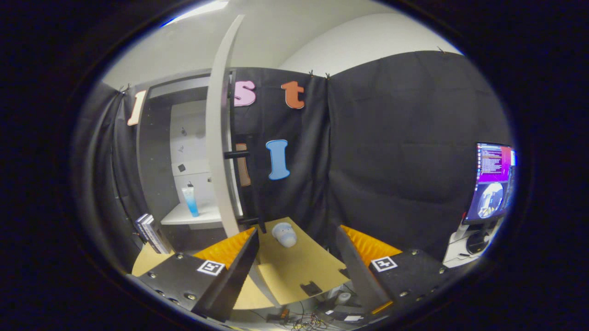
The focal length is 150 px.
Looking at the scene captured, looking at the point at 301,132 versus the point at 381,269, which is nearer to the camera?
the point at 381,269

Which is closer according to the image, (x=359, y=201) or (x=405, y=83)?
(x=405, y=83)

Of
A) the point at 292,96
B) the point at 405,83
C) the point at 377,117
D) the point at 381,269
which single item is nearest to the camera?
the point at 381,269

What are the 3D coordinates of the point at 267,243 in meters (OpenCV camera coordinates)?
(-0.172, 0.462, 0.738)

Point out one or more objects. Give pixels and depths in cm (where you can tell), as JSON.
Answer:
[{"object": "blue tube", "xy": [190, 201], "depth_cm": 44.7}, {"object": "cabinet door", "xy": [220, 138]}]

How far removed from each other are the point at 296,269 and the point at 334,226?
0.849 metres

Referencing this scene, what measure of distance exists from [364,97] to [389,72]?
0.312 meters

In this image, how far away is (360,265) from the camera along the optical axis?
77 mm

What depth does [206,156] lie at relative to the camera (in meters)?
0.674

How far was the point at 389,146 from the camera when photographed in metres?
0.798

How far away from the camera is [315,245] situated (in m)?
0.706

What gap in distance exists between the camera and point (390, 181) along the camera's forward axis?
2.679 feet

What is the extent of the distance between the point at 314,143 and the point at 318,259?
0.944 meters

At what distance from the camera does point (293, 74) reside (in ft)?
3.329

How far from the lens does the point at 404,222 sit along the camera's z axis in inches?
28.59

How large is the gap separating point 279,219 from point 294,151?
0.630 m

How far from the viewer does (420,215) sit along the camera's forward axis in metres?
0.634

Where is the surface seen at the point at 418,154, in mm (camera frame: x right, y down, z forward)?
(670, -111, 645)
